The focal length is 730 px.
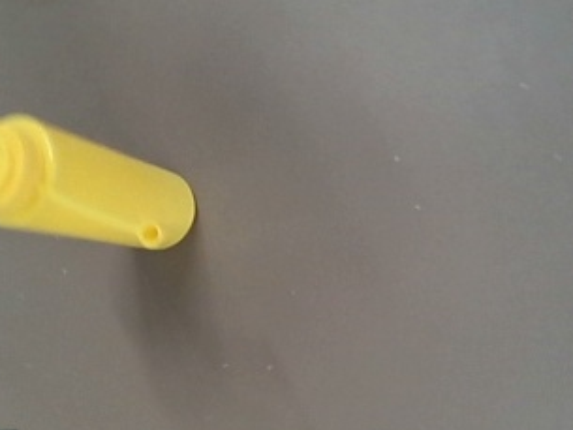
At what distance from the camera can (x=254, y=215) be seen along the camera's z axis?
0.414 metres

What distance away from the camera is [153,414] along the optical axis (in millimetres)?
421

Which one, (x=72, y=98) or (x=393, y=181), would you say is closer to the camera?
(x=393, y=181)

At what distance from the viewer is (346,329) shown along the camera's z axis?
1.275 ft

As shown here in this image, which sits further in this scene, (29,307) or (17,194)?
(29,307)

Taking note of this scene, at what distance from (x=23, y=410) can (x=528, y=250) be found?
1.038 ft

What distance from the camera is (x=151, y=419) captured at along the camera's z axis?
1.381 ft

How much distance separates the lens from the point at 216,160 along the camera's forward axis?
426 mm

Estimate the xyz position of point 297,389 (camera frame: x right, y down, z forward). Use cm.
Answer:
(0.5, 9.4, 39.3)

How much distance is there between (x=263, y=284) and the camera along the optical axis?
0.407 meters

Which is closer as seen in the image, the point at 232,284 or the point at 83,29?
the point at 232,284

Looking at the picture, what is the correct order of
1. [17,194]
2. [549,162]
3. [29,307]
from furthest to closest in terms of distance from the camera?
[29,307], [549,162], [17,194]

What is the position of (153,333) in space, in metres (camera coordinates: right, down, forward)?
(-0.079, 0.070, 0.427)

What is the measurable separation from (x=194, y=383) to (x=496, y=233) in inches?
7.29

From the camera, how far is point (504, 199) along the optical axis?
370 mm

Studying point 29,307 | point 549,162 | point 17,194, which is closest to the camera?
point 17,194

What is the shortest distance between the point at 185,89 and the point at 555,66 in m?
0.208

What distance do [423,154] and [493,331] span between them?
0.096 m

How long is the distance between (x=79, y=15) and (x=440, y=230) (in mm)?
273

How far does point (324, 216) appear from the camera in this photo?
400mm

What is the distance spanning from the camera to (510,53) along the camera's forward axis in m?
0.377

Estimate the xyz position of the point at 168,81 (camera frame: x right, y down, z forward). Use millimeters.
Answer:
(-73, -82, 443)

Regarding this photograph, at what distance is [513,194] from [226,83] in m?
0.174
